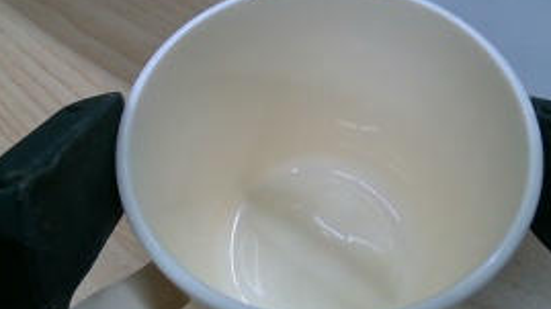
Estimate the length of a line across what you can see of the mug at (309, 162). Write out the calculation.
Physical span ≈ 7.8 cm
Opposite edges: (117, 161), (541, 165)
Apparent span = √((541 − 117)² + (165 − 161)²) = 424 px
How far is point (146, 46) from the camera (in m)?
0.227
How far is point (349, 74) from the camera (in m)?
0.127
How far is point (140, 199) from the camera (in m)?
0.084
